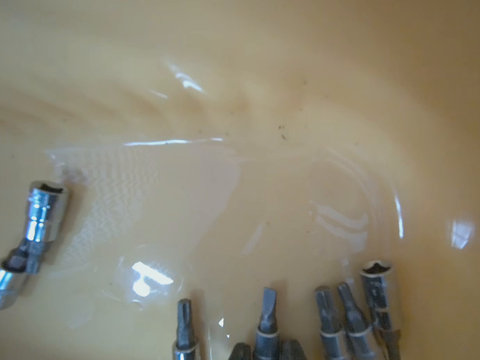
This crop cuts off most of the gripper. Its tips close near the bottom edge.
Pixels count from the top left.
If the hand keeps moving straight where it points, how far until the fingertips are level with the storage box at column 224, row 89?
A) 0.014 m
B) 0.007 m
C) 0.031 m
C) 0.031 m

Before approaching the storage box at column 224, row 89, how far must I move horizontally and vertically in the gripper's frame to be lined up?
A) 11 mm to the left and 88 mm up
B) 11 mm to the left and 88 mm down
A) 11 mm to the left and 88 mm up

